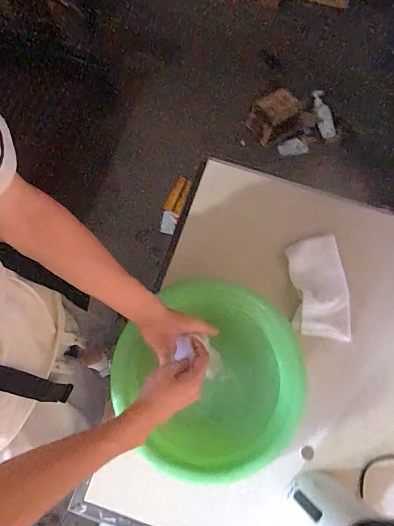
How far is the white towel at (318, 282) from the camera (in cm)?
71.4
